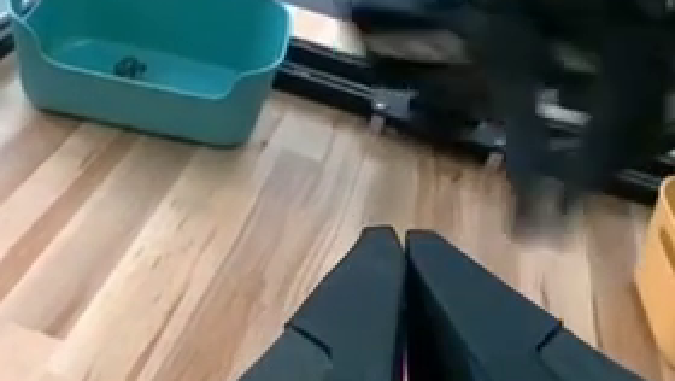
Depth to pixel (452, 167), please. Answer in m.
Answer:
0.670m
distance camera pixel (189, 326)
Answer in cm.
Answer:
46.3cm
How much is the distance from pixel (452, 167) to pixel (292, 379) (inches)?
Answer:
24.2in
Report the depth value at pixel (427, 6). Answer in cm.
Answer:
31.2cm
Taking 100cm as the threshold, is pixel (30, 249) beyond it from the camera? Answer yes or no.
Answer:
no
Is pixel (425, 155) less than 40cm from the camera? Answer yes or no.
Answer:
no
